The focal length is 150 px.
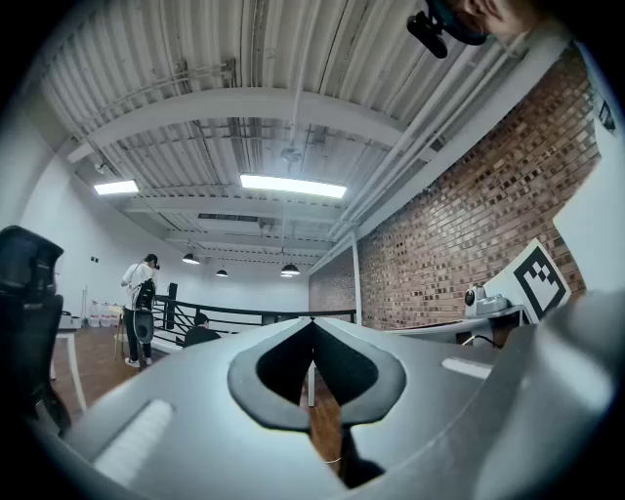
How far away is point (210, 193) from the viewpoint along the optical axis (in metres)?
2.458

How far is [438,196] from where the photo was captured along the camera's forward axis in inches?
50.27

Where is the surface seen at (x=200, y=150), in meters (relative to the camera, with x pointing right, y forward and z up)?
(-1.537, 1.541, 1.333)

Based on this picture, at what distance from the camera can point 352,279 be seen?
3249 mm

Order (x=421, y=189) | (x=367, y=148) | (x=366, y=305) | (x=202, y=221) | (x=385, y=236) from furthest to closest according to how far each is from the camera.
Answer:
(x=202, y=221)
(x=366, y=305)
(x=385, y=236)
(x=367, y=148)
(x=421, y=189)

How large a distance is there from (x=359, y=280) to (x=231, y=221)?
2.944 metres

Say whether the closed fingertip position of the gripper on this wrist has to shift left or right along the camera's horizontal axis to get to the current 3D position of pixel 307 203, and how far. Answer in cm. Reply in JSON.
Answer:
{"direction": "left", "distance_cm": 9.8}

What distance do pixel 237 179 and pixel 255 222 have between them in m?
1.008

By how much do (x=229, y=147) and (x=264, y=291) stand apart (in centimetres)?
461.7

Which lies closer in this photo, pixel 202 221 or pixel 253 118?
pixel 253 118

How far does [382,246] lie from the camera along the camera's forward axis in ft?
7.518

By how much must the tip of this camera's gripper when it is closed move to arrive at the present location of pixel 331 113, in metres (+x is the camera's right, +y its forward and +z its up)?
(0.162, 0.892, 1.194)

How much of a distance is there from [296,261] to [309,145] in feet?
13.308

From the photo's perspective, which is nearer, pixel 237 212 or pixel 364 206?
pixel 364 206

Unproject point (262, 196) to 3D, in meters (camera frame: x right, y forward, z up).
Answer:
(-0.947, 2.671, 0.961)

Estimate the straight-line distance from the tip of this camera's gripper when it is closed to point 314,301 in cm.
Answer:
543.5

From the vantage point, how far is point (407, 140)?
45.59 inches

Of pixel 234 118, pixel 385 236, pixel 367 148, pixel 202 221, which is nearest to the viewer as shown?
pixel 234 118

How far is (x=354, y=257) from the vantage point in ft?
9.344

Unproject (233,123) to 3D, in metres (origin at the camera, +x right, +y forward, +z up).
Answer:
(-0.891, 1.280, 1.417)

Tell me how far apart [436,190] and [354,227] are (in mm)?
1963

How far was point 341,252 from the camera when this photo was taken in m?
4.025

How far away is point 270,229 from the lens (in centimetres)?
335.2

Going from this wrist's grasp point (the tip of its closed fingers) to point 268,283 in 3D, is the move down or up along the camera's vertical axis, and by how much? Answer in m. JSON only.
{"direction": "down", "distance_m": 1.306}

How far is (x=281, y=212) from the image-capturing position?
107.56 inches

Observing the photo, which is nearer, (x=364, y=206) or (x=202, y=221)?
(x=364, y=206)

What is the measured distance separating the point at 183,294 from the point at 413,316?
22.282ft
